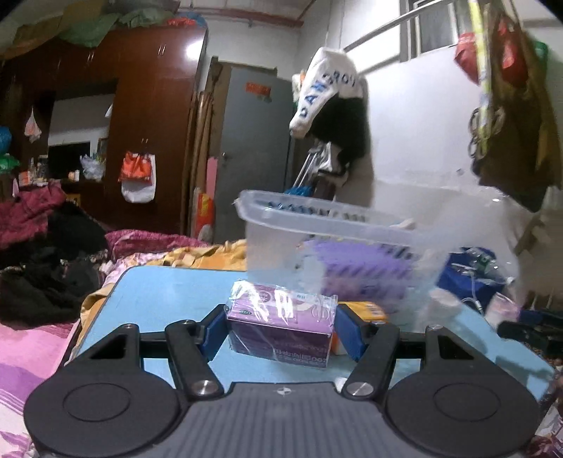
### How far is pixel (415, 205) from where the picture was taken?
1.05 meters.

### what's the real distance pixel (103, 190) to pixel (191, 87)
1.24 meters.

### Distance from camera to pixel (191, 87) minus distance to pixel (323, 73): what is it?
0.79 meters.

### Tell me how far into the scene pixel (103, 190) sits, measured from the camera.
2.00 meters.

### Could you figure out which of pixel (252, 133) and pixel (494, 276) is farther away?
Pixel (252, 133).

